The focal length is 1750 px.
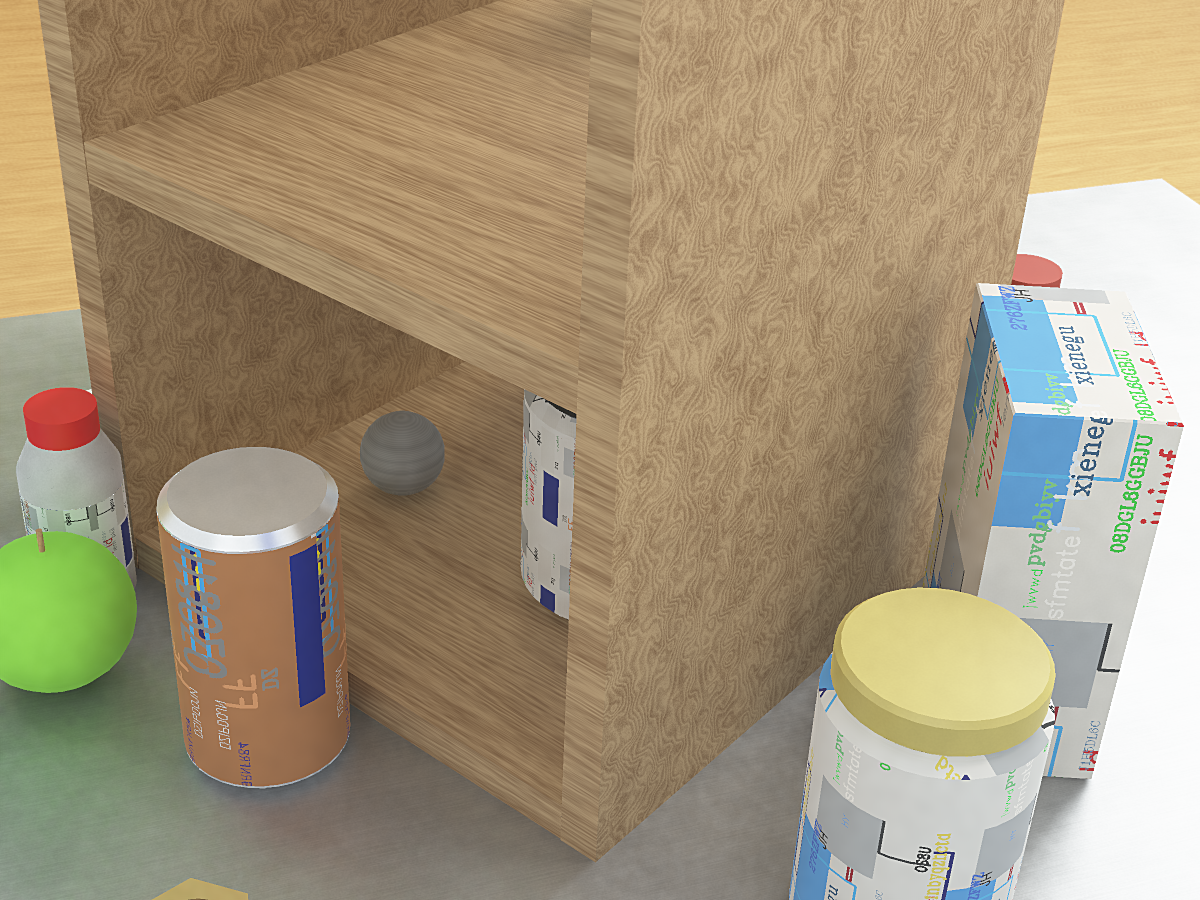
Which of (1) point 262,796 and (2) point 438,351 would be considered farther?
(2) point 438,351

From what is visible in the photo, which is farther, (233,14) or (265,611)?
(233,14)

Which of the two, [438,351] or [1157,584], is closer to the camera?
[1157,584]

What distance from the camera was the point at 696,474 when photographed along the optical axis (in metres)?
0.606

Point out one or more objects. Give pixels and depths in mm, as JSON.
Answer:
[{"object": "bottle", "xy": [73, 473], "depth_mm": 735}, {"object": "can", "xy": [256, 614], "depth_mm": 634}]

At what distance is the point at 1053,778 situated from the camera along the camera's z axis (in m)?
0.708

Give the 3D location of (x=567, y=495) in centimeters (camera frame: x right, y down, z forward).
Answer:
(-1.3, 1.9, 71.1)

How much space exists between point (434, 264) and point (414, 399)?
0.965 ft

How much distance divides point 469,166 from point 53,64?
0.165 meters

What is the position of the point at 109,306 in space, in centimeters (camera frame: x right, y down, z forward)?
(-20.4, -6.0, 72.8)

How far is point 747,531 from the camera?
2.148 ft

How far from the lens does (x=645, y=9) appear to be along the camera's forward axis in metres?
0.481

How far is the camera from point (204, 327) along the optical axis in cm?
77.6

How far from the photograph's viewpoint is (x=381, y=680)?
716 millimetres

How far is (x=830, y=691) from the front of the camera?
57.8 centimetres

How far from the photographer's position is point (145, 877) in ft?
2.115

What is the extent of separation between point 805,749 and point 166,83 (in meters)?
0.375
